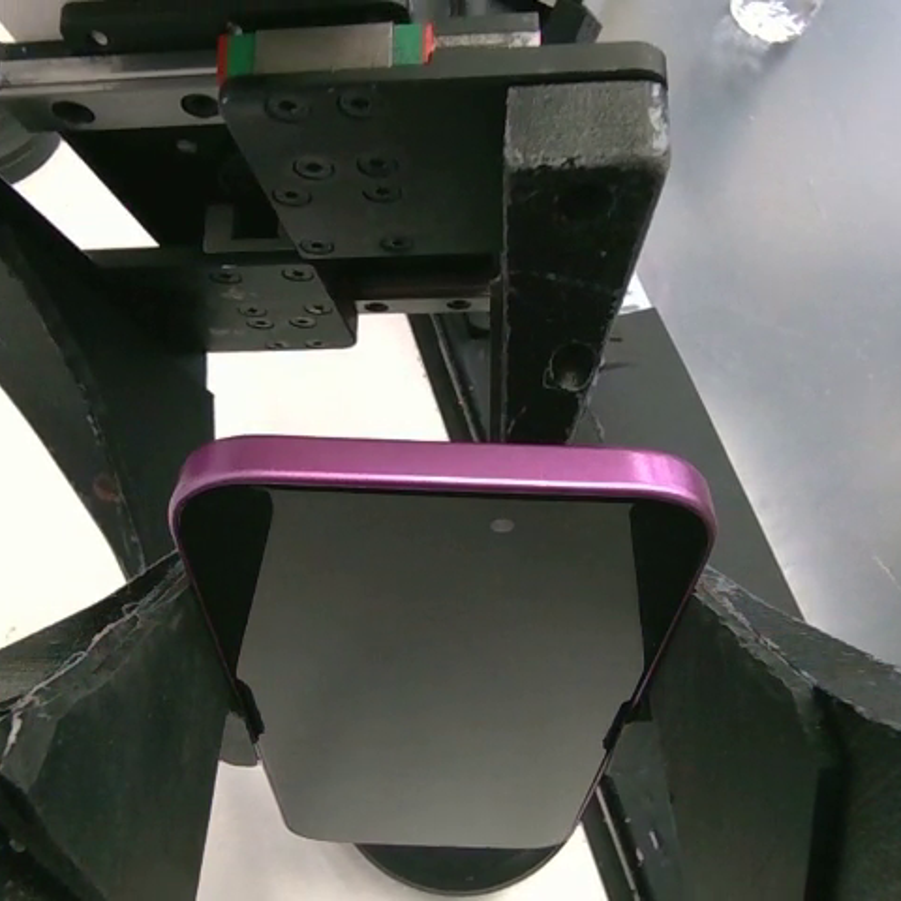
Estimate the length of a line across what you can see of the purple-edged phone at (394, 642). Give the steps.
Real size ~ 6.7 cm
Edges: (216, 637), (659, 651)
Size in pixels = sqrt((659 - 216)**2 + (651 - 637)**2) = 443 px
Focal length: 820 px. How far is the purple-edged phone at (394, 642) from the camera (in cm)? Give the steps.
Depth = focal length * real size / size in pixels = 820 * 6.7 / 443 = 12.4 cm
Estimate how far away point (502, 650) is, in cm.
12.5
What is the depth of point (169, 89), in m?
0.117
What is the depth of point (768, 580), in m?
0.421
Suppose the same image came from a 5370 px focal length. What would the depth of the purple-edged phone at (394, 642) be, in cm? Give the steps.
Depth = focal length * real size / size in pixels = 5370 * 6.7 / 443 = 81.2 cm
